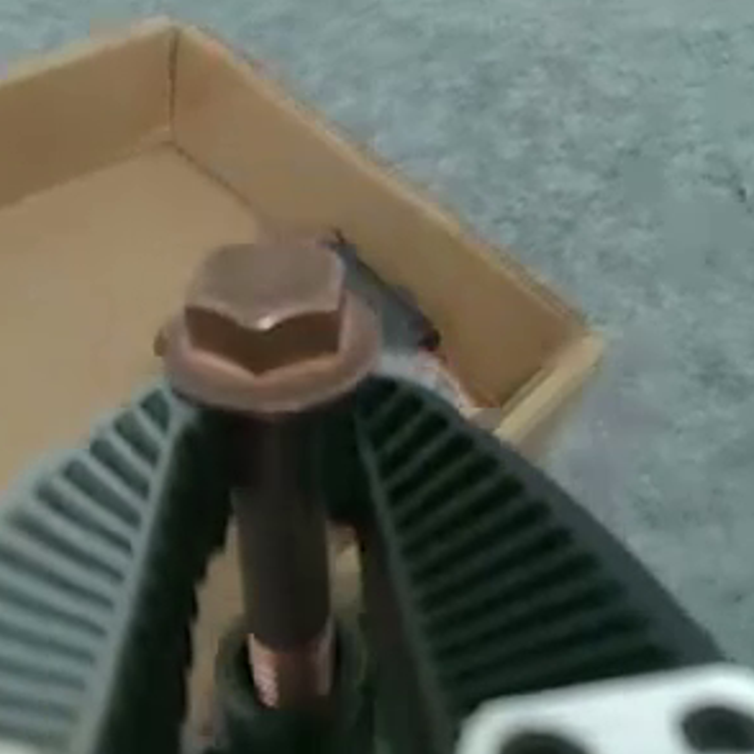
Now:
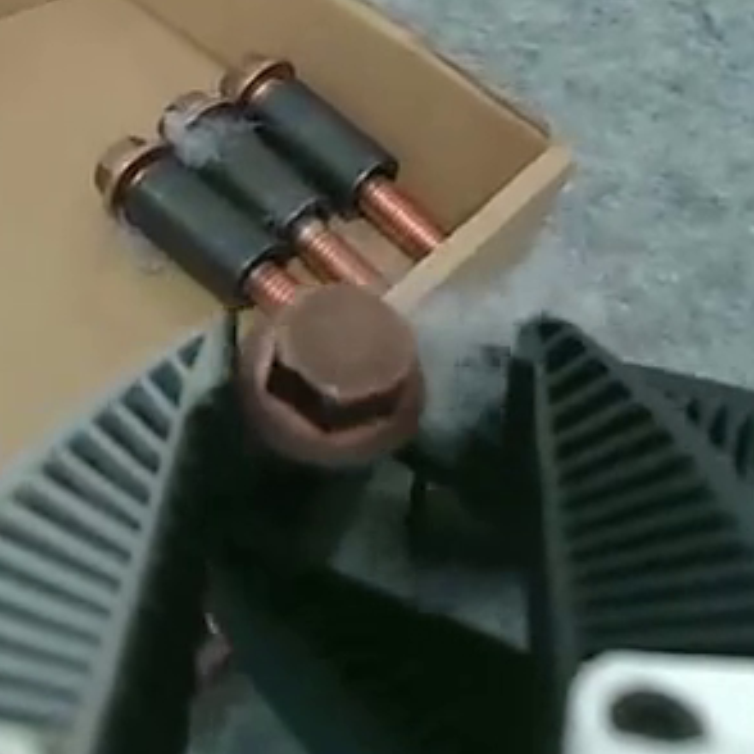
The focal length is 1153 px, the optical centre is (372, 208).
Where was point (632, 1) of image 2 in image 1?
[665, 172]
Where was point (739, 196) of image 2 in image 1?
out of view
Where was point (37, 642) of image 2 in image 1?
on the gripper
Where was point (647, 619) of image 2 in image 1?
on the gripper
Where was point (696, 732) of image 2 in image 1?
on the gripper
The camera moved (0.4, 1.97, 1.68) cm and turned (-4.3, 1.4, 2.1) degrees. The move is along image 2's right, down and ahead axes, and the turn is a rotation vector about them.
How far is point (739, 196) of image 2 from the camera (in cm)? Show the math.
Same point in image 1: out of view, so can't triangulate
Estimated depth ≈ 29.0 cm
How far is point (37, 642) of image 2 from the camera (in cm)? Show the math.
Same point in image 1: it moves with the camera, so can't triangulate
Estimated depth ≈ 8.2 cm
